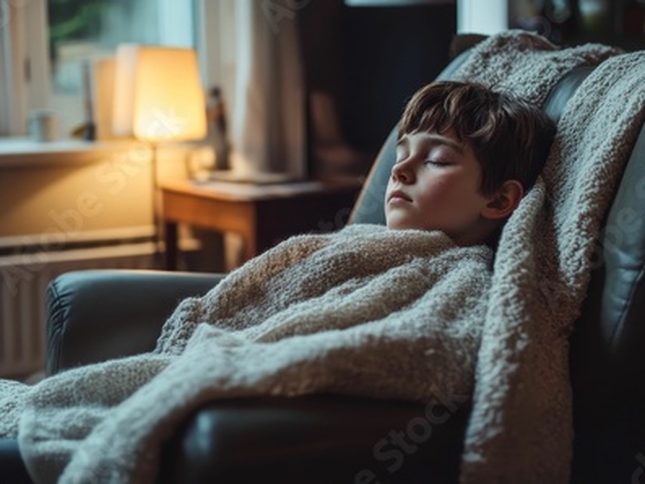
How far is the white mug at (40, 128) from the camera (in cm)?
277.1
